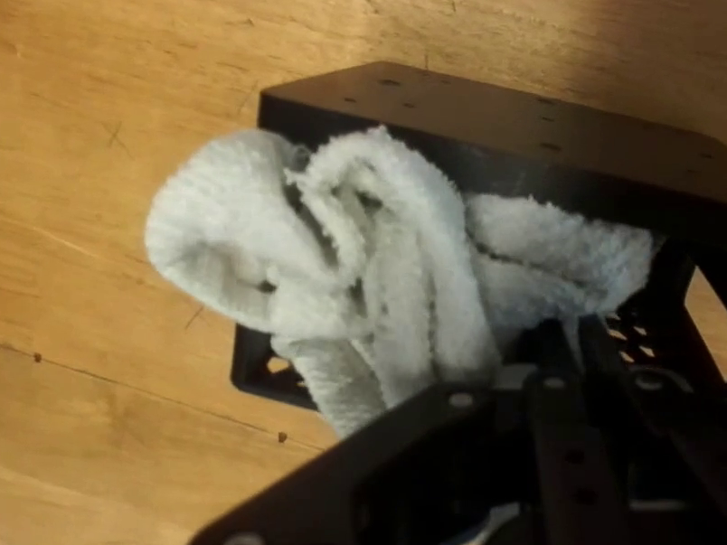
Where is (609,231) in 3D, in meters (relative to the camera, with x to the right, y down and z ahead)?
(0.058, -0.010, 0.150)

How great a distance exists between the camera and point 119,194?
1.067ft

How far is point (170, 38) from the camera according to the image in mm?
293

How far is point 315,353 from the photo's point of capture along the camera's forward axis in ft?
0.502

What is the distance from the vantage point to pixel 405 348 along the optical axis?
0.457 ft

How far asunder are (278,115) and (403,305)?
5.6cm

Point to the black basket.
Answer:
(550, 139)

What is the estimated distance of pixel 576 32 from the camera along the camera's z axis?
0.250 m

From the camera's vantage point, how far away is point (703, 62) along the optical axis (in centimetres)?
24.2

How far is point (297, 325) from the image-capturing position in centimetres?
14.6

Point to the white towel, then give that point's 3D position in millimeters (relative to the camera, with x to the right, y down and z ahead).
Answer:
(403, 269), at (9, -1, 139)

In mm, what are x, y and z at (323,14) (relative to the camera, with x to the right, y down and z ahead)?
(-16, -105, 273)

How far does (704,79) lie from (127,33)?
23.9 centimetres

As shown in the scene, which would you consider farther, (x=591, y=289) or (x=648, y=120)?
(x=648, y=120)

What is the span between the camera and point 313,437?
348 millimetres

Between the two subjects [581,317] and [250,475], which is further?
[250,475]

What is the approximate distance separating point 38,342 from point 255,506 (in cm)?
31.1

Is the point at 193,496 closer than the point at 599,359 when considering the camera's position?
No

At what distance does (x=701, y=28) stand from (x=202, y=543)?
0.808 feet
